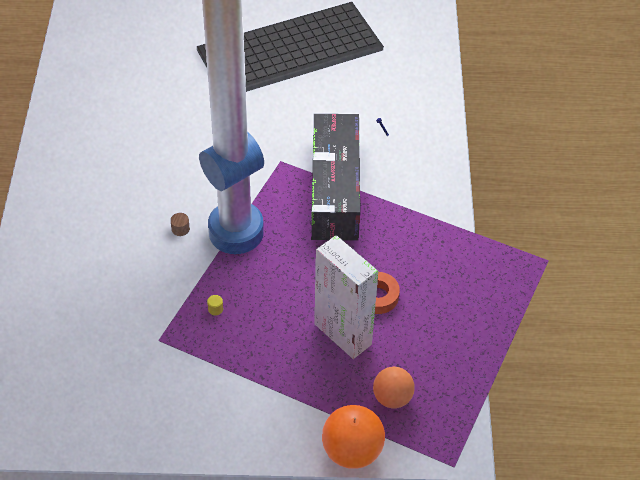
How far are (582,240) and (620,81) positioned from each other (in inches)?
21.68

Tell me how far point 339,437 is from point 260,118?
0.653 meters

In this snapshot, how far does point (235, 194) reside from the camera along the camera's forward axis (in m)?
1.702

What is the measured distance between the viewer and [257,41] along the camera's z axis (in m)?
2.061

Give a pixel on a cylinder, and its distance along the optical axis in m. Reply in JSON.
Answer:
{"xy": [180, 224], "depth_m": 1.795}

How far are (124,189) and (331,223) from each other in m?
0.344

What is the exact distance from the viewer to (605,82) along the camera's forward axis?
9.935 feet

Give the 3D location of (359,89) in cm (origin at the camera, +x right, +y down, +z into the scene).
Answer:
(6.8, -25.7, 201.5)

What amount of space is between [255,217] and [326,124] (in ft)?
0.654

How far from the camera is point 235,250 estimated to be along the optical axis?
177.6 centimetres

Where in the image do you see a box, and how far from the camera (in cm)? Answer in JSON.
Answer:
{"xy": [345, 296], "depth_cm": 158.1}

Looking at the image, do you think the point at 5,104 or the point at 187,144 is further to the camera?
the point at 5,104

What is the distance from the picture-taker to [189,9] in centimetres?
213.6

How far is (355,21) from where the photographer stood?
6.882 ft

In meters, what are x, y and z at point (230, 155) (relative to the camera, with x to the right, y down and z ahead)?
(-0.124, -0.117, 1.636)

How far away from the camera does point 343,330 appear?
1645 millimetres

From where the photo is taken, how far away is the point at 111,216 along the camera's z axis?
1.833 meters

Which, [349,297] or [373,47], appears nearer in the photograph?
[349,297]

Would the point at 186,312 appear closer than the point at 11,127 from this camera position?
Yes
